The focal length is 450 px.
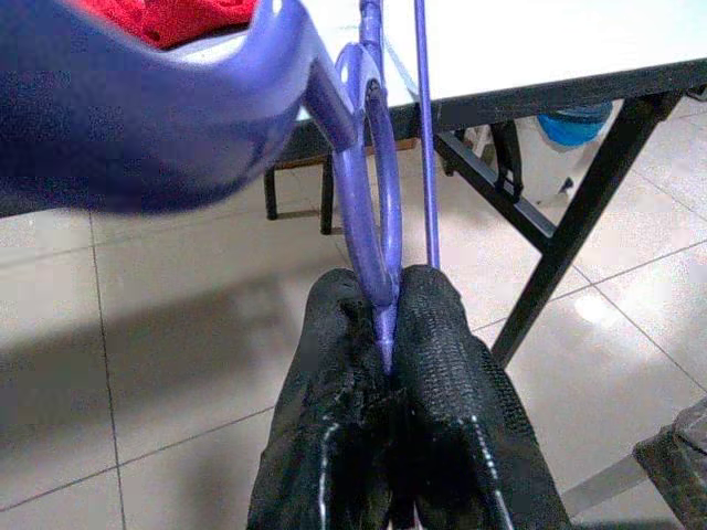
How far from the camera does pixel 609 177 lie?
0.425 meters

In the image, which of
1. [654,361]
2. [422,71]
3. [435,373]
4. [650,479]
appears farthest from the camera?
[654,361]

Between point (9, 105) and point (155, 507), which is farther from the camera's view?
point (155, 507)

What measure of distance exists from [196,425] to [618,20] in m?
0.818

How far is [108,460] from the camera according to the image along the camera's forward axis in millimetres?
745

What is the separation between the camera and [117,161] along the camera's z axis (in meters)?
0.038

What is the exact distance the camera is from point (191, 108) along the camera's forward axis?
1.61 inches

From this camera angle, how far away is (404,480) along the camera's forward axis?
0.206 feet

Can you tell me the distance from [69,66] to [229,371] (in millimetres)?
876

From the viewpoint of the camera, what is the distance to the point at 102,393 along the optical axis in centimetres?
80.6

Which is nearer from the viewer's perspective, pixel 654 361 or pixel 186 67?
pixel 186 67

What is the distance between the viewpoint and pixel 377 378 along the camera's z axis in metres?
0.063

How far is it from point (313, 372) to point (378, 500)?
0.019 metres

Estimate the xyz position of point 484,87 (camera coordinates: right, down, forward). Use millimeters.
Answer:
(53, -69, 179)

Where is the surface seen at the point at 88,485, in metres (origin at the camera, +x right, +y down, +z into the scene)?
(-0.428, 0.366, 0.719)

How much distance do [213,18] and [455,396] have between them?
0.185m

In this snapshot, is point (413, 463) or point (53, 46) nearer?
point (53, 46)

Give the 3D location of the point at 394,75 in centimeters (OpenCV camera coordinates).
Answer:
(1.7, -7.3, 17.7)

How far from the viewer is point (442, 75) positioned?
181 millimetres

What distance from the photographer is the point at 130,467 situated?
743 millimetres

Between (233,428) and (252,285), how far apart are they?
0.307m

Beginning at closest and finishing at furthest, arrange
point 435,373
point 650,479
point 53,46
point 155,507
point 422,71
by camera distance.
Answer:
point 53,46 → point 435,373 → point 422,71 → point 650,479 → point 155,507

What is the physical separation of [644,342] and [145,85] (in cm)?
123.2
